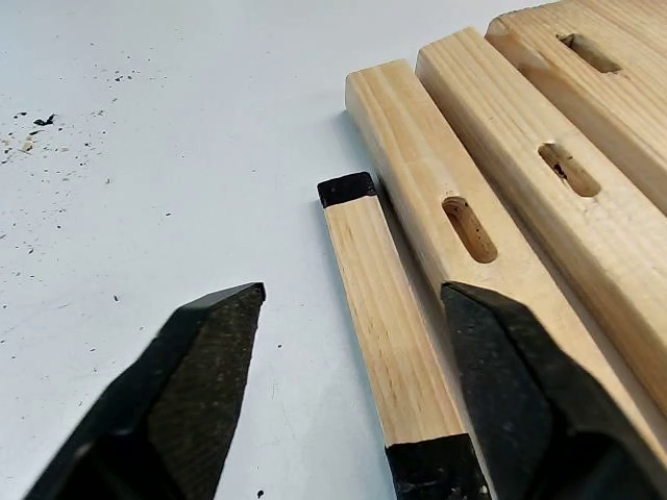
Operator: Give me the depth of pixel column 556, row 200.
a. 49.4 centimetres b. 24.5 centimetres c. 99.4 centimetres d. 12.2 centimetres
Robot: d.
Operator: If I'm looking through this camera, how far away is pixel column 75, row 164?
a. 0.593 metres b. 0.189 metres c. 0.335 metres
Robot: b.
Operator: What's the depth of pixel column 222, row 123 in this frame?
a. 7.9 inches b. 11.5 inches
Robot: a.
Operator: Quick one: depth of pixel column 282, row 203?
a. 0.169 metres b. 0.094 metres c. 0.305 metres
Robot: a.
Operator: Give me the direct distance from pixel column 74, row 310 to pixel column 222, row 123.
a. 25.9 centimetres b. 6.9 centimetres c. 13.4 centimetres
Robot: c.
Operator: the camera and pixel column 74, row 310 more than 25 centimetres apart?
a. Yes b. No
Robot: b.
